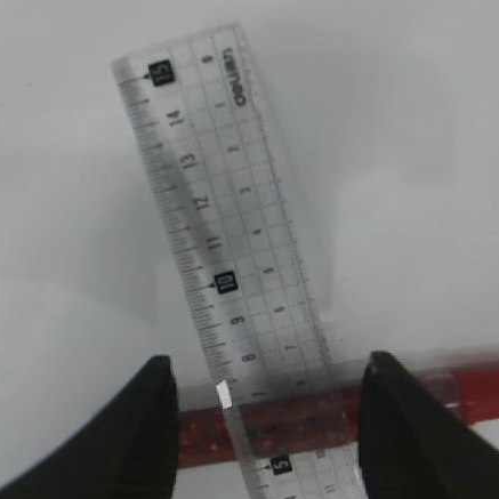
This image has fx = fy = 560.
the red glue stick at pixel (475,388) separation from fingertips	6 cm.
